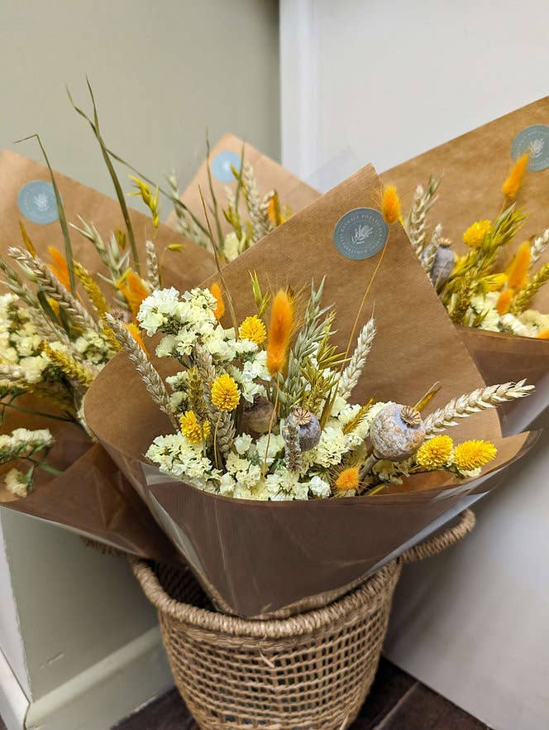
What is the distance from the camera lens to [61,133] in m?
0.81

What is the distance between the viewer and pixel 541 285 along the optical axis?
2.15ft

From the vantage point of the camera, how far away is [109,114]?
2.80 feet

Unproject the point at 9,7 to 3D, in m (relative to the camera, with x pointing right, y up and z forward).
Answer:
(-0.37, 0.50, 0.73)

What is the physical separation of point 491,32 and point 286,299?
2.22 ft

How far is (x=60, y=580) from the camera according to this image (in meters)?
0.85

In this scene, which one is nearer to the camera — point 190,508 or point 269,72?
point 190,508

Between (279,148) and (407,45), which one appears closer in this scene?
(407,45)

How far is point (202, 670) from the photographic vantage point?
671mm

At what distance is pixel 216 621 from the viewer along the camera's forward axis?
1.94ft

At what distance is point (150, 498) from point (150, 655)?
2.05ft

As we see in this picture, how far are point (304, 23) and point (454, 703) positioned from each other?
131 centimetres

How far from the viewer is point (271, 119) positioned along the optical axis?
1.12 metres

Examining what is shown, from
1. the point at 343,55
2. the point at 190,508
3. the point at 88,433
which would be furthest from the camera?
the point at 343,55

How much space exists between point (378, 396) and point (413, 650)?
66cm

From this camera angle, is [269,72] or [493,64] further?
[269,72]

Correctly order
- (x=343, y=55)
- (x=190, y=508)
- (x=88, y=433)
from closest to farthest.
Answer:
(x=190, y=508), (x=88, y=433), (x=343, y=55)

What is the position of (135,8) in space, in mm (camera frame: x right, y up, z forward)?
(-230, 588, 862)

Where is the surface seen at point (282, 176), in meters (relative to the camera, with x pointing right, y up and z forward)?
(0.01, 0.32, 0.88)

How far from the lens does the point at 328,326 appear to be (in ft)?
1.64

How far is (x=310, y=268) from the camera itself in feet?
1.85

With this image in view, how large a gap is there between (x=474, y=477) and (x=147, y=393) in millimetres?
333

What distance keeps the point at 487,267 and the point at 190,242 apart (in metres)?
0.38
